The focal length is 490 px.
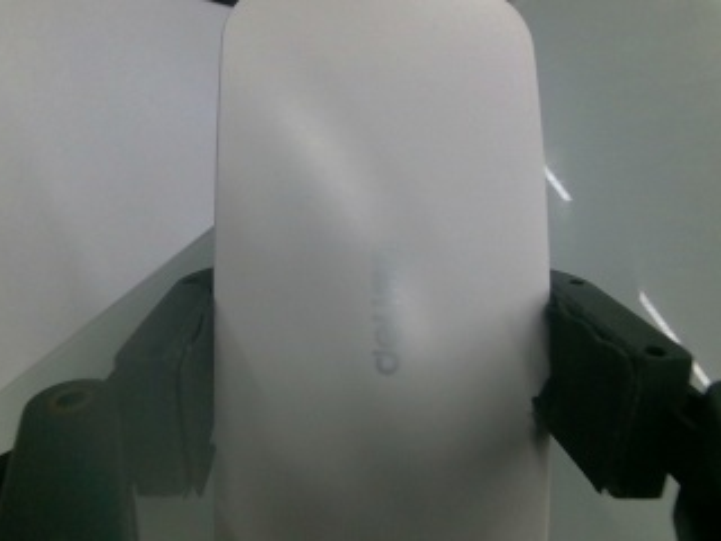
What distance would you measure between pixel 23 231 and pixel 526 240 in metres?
0.226

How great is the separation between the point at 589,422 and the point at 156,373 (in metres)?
0.065

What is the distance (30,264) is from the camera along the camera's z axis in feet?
0.693

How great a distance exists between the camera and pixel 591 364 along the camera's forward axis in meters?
0.077

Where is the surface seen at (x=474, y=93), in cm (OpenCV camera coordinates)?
(2.0, -3.2, 8.9)

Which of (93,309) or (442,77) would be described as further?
(93,309)

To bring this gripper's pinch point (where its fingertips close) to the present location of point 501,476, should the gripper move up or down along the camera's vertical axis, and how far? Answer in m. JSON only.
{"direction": "down", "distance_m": 0.028}

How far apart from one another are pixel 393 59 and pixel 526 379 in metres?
0.061

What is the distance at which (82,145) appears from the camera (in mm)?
264

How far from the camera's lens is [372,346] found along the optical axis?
82 mm

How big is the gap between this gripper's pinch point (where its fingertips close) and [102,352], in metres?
0.095

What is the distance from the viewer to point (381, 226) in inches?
3.28

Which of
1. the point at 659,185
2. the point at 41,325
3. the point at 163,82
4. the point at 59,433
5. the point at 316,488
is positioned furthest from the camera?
the point at 659,185

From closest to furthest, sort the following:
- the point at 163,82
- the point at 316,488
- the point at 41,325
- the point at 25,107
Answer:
1. the point at 316,488
2. the point at 41,325
3. the point at 25,107
4. the point at 163,82

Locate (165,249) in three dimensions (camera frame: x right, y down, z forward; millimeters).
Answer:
(-108, -12, 264)

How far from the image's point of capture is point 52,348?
20.0cm

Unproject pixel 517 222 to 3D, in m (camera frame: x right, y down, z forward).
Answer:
(0.027, -0.008, 0.087)

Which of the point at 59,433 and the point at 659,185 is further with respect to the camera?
the point at 659,185

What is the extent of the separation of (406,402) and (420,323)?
0.013 m

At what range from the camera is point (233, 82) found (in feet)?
0.277

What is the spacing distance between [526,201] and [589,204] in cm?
53.5

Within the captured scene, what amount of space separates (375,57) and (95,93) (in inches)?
10.64

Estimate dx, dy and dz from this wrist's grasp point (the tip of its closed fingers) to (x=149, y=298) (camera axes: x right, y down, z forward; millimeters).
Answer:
(-64, 2, 28)

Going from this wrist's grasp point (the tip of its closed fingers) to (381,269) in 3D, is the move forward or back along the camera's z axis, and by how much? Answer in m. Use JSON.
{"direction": "back", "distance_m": 0.030}

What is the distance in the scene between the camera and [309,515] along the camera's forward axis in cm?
7.8

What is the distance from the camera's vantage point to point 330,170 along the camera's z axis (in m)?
0.083

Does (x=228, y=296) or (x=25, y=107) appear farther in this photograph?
(x=25, y=107)
